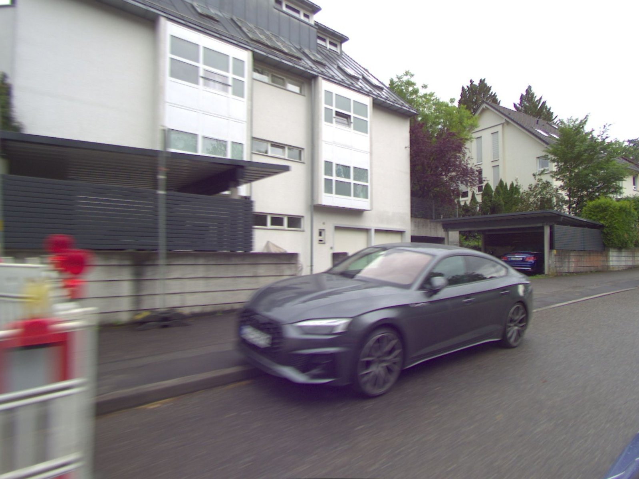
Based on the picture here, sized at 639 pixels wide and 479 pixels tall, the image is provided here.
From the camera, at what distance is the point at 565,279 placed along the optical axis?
537 inches

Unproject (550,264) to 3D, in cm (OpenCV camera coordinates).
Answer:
(1039, 100, 1617)

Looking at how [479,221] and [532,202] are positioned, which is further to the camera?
[532,202]

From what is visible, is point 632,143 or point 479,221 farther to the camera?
point 632,143

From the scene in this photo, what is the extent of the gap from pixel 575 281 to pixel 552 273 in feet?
7.83

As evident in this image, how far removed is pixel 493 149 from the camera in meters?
33.6

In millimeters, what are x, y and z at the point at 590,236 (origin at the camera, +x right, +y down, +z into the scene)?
(12967, -137, 17215)

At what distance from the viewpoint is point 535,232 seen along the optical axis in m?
21.0

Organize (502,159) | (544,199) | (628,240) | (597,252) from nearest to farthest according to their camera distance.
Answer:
1. (597,252)
2. (628,240)
3. (544,199)
4. (502,159)

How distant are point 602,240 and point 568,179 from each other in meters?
6.76

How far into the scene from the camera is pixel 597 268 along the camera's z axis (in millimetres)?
17016

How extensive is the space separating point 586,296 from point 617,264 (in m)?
11.4

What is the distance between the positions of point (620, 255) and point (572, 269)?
202 inches

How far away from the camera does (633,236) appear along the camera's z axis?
1846 centimetres

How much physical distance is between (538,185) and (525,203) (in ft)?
6.86

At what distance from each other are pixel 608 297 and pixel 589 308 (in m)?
2.07

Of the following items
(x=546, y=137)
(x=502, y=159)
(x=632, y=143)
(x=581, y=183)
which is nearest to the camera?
(x=581, y=183)

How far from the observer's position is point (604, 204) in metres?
18.3

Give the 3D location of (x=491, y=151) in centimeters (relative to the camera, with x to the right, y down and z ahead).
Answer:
(1570, -719, 3262)

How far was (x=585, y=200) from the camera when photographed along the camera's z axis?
22066mm

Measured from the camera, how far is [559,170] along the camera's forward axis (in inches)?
930

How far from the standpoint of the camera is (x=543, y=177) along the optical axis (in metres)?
24.5

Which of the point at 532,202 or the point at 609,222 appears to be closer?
the point at 609,222
